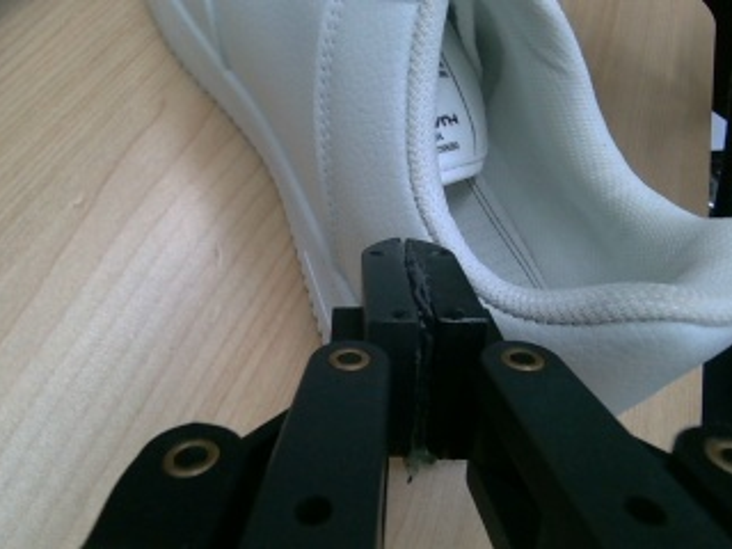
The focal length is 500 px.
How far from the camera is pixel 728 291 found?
104 mm

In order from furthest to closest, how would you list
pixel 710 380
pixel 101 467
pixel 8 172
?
pixel 710 380, pixel 8 172, pixel 101 467

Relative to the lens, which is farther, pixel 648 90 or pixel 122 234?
pixel 648 90

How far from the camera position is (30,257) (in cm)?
14.8

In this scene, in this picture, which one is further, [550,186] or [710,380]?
[710,380]

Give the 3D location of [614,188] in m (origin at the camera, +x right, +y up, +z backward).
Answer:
(0.073, 0.025, -0.147)

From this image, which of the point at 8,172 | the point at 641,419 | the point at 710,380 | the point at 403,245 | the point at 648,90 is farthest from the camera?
the point at 648,90

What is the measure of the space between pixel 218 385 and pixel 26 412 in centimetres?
5.1

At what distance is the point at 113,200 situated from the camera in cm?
16.4

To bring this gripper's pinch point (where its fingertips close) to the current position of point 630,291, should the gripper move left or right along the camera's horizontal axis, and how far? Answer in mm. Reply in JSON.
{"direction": "right", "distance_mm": 47}

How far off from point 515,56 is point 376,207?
0.255 feet

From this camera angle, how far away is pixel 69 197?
0.523 ft

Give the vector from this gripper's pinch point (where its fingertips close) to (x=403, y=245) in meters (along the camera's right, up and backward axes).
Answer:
(0.001, 0.008, 0.001)

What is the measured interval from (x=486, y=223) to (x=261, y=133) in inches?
3.52

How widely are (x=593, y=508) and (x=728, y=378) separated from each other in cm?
23.2

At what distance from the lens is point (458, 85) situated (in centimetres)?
17.5

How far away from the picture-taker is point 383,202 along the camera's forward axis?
13.1 cm

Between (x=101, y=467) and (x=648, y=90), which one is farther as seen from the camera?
(x=648, y=90)

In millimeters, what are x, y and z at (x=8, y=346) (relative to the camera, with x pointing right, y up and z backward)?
(-101, -20, -137)

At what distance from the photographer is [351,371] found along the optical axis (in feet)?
0.234

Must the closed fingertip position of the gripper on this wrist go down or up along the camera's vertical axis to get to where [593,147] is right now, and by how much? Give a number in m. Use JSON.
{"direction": "up", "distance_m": 0.041}

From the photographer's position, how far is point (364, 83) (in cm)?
13.0

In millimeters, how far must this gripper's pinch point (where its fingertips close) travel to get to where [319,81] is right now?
63

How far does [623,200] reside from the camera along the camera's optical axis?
0.145 meters

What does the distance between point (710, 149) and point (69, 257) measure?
0.340 metres

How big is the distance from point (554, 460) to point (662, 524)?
11 millimetres

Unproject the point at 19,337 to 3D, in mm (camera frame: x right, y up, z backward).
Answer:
(-99, -18, -139)
